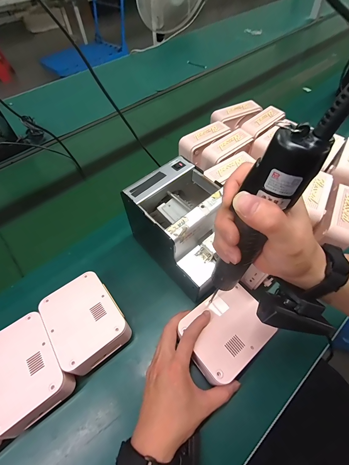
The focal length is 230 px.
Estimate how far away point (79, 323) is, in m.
0.335
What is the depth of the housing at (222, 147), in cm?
50.1
